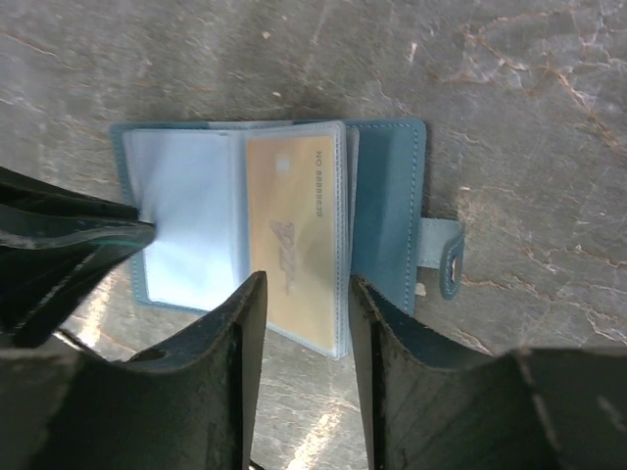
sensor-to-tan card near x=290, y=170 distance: 16 centimetres.
